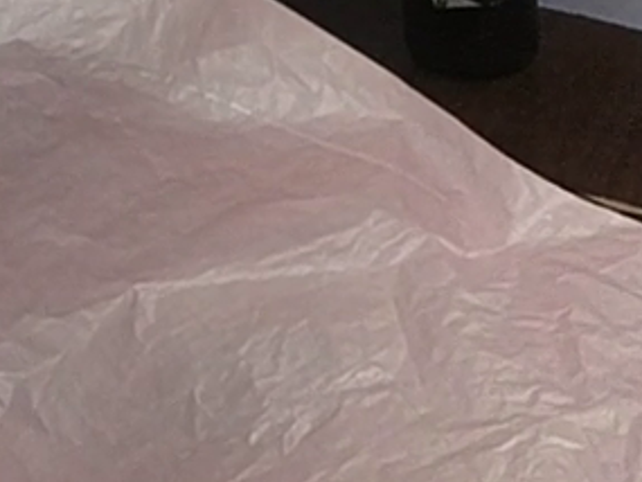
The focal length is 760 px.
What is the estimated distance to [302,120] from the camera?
0.306 metres

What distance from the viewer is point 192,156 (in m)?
0.295

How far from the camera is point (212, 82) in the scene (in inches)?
11.33

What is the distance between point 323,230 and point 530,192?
4.20 inches

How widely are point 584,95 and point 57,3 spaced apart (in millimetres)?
358

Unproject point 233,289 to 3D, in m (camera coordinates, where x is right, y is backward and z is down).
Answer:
(-0.038, -0.326, 0.021)

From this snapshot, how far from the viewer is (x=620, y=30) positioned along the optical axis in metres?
0.566

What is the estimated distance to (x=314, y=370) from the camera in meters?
0.310

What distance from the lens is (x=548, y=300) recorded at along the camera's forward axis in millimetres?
330

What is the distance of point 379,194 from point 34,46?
0.160 m

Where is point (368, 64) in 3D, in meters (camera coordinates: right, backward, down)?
(0.021, -0.324, -0.077)

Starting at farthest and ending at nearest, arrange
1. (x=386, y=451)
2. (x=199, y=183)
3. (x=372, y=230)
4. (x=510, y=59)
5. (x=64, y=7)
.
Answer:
(x=510, y=59) → (x=372, y=230) → (x=199, y=183) → (x=386, y=451) → (x=64, y=7)

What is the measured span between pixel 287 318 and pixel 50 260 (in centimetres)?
10.3

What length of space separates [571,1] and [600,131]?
0.785ft

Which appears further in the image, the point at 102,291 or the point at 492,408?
the point at 102,291

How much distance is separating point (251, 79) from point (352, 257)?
94mm

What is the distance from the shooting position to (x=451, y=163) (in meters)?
0.341

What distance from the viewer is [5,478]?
28.5cm

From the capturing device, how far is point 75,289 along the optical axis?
30.8cm

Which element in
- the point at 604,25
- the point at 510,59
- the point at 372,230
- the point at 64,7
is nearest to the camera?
the point at 64,7

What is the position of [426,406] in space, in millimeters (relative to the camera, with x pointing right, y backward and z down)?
(43, -295, 65)

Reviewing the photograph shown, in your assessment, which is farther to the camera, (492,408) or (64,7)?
(492,408)

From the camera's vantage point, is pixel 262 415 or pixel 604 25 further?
pixel 604 25
